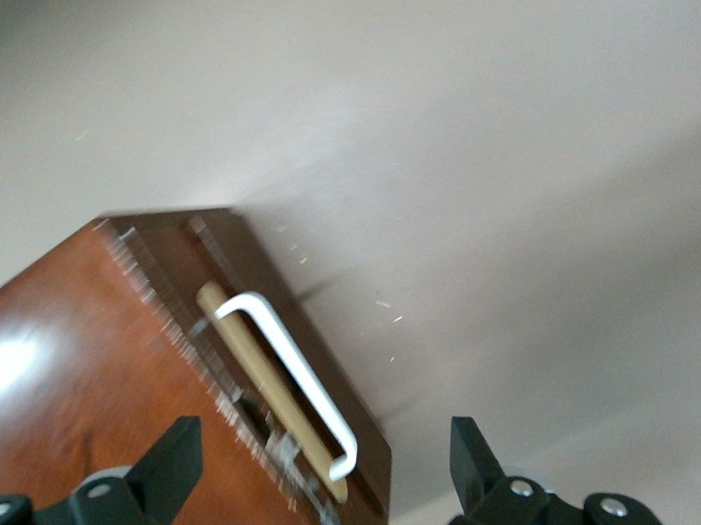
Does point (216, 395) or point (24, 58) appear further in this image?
point (24, 58)

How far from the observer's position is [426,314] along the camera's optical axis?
47.1 centimetres

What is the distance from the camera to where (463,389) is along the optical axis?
48.1cm

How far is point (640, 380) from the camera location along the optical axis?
17.95 inches

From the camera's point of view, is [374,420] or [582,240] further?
[374,420]

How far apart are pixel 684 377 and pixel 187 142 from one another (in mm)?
596

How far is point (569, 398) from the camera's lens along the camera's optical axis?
1.537 feet

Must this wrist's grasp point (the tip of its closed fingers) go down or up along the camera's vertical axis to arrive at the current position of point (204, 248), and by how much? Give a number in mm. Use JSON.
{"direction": "up", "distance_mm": 77}

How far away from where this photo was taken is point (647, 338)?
0.447 m

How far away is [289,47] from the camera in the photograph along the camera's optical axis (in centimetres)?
44.1

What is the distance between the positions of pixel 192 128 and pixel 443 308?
1.120 feet

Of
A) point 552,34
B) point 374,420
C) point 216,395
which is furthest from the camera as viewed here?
point 374,420

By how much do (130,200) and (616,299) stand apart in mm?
549

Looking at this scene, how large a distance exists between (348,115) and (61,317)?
0.316m

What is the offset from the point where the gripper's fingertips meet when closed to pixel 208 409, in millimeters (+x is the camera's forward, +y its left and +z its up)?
(118, 87, -33)

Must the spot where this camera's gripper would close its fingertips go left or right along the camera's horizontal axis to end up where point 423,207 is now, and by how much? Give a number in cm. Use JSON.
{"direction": "right", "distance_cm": 8.4}

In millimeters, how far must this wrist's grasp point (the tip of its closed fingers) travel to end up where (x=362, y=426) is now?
303

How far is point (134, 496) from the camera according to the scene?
0.108m

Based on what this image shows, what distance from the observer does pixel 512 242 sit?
447 millimetres

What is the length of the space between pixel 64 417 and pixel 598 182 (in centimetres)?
51.0

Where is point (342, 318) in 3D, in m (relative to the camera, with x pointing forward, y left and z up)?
(0.483, 0.013, -0.059)

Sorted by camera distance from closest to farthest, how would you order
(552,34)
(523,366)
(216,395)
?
(216,395) < (552,34) < (523,366)

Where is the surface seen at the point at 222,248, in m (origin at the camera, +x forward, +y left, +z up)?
(0.373, 0.115, 0.016)

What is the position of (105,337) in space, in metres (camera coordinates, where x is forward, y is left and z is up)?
(0.285, 0.168, -0.047)

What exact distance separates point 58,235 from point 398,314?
0.418 meters

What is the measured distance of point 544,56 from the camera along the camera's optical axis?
1.356 ft

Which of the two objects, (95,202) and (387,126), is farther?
(95,202)
